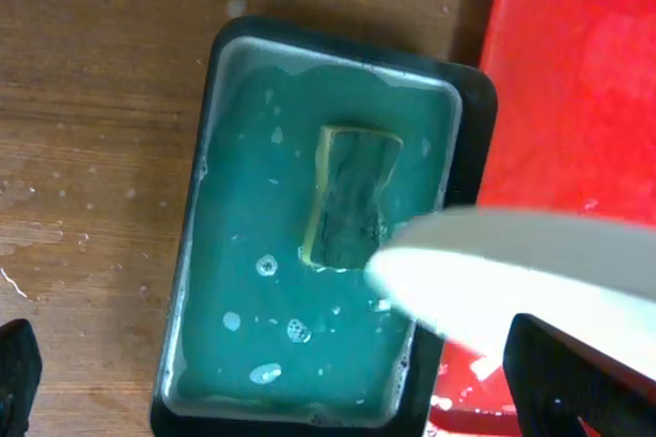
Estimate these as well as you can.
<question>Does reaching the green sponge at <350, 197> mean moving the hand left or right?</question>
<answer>right</answer>
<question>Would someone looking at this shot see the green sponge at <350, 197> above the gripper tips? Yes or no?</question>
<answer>yes</answer>
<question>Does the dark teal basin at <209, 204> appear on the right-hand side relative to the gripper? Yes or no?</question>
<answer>no</answer>
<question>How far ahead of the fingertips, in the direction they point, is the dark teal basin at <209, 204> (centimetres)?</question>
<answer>approx. 20.3 cm</answer>
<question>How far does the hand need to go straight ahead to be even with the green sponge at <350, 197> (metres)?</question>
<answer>approx. 0.207 m</answer>
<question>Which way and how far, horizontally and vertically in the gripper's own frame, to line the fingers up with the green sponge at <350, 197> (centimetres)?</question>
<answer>right 4.9 cm and down 8.0 cm</answer>
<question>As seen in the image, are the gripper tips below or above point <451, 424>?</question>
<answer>above</answer>
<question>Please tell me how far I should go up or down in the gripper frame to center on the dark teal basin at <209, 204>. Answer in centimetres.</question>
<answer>down 8.3 cm</answer>
